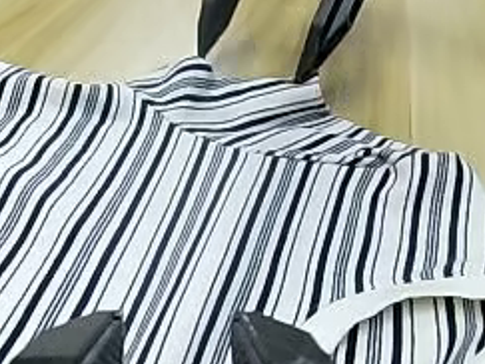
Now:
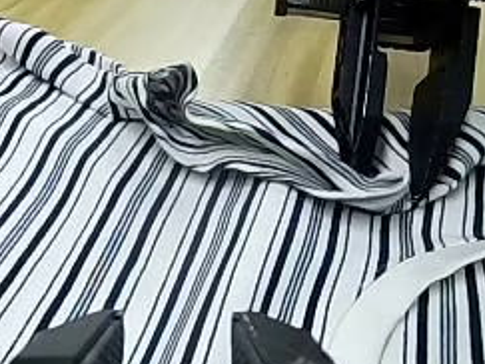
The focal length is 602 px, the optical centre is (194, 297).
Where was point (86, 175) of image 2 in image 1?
[44, 216]
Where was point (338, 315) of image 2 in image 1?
hidden
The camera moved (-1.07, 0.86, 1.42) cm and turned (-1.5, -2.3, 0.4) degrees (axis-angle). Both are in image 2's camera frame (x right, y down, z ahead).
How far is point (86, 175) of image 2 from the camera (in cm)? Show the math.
Same point in image 1: (44, 216)
Lens distortion: small
Without the rotation = (44, 216) rotated by (1.5, 2.3, -0.4) degrees = (68, 202)
Parallax in y = 202 - 175 = 27 px
Pixels from centre = 202 - 297 = -95 px
Depth = (focal length * move down - pixels from centre * move ahead) / parallax = (602 * 0.86 - (-95) * 1.42) / 27 = (517.72 - (-134.9)) / 27 = 652.62 / 27 = 24.2 cm
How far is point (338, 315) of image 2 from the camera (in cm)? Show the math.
Same point in image 1: hidden, so can't triangulate
Depth by eye: about 20.1 cm
